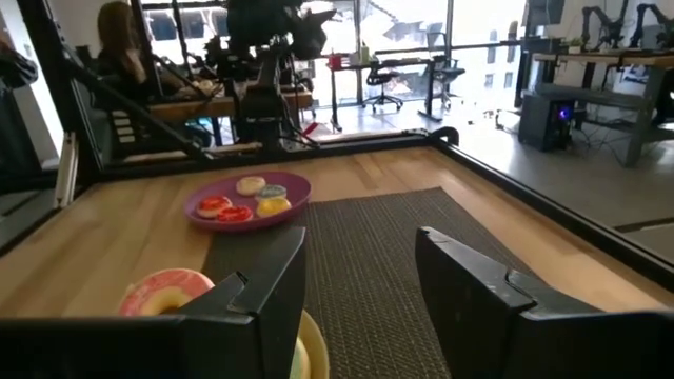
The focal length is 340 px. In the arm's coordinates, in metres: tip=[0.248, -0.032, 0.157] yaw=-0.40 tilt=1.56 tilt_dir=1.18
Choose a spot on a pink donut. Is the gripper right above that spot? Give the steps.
Pink donut: at (164, 292)
Where the gripper would land: below the picture
Offset right in the picture ~ -0.165 m
Offset up in the picture ~ 0.140 m
Picture right, in the arm's axes = (cos(yaw), sin(yaw)) = (cos(-0.40), sin(-0.40)) = (0.921, -0.389)
Picture up, in the arm's axes = (-sin(yaw), cos(yaw)) = (0.389, 0.921)
Move = offset right * picture right + offset up * picture up = -0.165 * (0.921, -0.389) + 0.140 * (0.389, 0.921) = (-0.098, 0.193) m
Target = tip + move = (0.248, -0.032) + (-0.098, 0.193) = (0.150, 0.161) m
Distance to move = sqrt((-0.098)**2 + 0.193**2) = 0.216 m
Lined up (within 0.02 m)? 0.216 >= 0.02, so no
